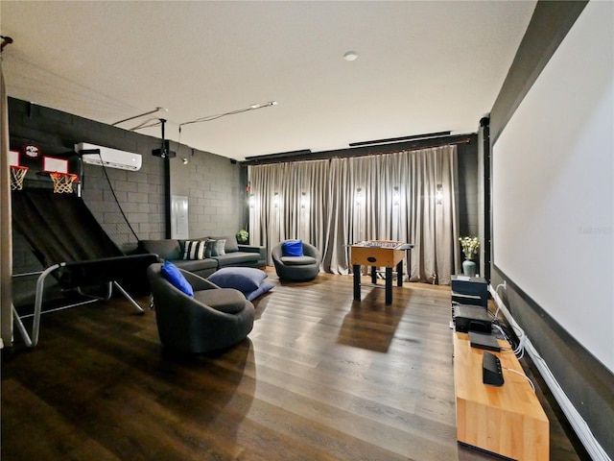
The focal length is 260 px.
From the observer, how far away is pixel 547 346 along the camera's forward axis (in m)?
1.87

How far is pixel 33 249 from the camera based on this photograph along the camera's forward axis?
2.81 meters

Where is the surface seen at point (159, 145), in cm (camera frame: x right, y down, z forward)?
(-287, -166, 515)

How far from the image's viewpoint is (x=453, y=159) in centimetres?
491

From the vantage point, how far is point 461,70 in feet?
9.13

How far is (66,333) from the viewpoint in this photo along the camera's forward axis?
2.80 metres

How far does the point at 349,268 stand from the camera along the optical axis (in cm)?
590

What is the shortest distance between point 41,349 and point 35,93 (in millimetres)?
3033

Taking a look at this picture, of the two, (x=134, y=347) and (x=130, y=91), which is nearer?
(x=134, y=347)

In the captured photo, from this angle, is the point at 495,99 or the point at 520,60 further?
the point at 495,99

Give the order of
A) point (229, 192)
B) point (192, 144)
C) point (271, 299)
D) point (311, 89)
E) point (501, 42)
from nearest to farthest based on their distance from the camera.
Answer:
point (501, 42) < point (311, 89) < point (271, 299) < point (192, 144) < point (229, 192)

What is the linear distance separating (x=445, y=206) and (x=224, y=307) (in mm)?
4362

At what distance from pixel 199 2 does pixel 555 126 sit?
2464 millimetres

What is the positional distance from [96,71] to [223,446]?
3593 millimetres

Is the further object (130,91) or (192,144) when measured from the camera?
(192,144)

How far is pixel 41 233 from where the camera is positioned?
293 cm

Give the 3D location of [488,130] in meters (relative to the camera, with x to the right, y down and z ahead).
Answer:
(2.74, -1.51, 3.99)

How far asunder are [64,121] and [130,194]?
1.33 metres

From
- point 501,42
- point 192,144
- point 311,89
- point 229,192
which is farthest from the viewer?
point 229,192

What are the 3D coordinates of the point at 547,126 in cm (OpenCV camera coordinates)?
(148, -64, 163)

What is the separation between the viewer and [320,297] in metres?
4.11

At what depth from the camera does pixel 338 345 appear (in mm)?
2543

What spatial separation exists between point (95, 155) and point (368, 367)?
4.74m
